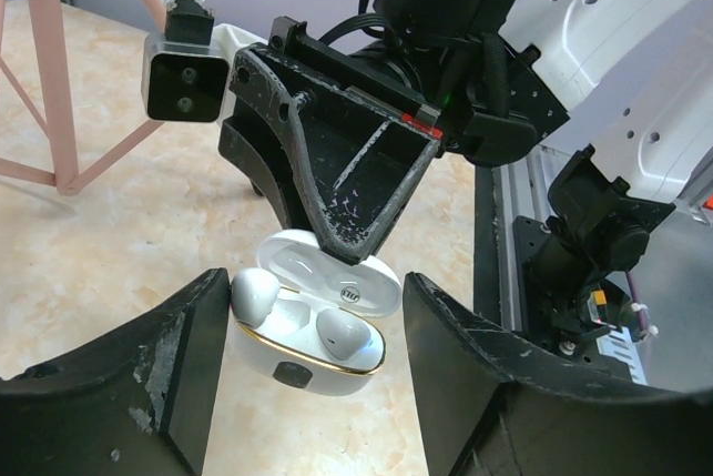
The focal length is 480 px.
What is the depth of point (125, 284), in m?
0.390
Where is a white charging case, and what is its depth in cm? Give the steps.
Position in the image: (279, 347)
Opposite edges: (288, 385), (336, 260)
Apparent size = sqrt((336 - 288)**2 + (385 - 260)**2) = 134 px
Actual size ~ 4.6 cm
Distance from the camera = focal length * actual size / apparent size = 480 * 4.6 / 134 = 16.5 cm
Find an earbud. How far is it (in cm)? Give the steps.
Position in the image: (342, 327)
Opposite edges: (324, 309), (358, 350)
Apparent size = sqrt((358 - 324)**2 + (350 - 309)**2) = 53 px
Actual size ~ 1.7 cm
Distance from the camera = focal length * actual size / apparent size = 480 * 1.7 / 53 = 15.4 cm
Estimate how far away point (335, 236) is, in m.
0.160
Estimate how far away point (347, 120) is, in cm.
21.4
